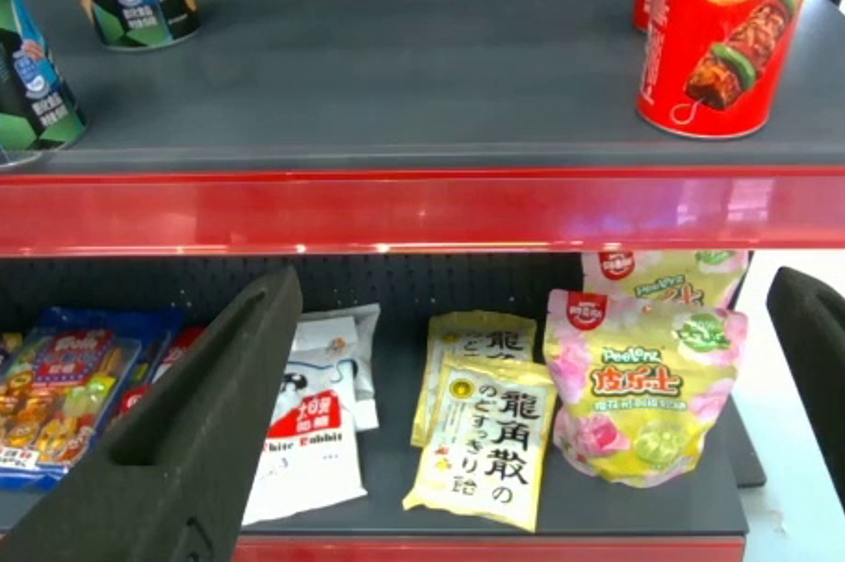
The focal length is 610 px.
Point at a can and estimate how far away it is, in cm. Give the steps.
Location: (723, 15)
Endpoints: (649, 42), (785, 61)
Span in pixels = sqrt((785 - 649)**2 + (61 - 42)**2) = 137 px
Real span ~ 6.1 cm
Distance from the camera = focal length * real span / span in pixels = 610 * 6.1 / 137 = 27.2 cm
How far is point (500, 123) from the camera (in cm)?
31.0
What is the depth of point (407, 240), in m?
0.293
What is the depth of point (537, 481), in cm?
64.1
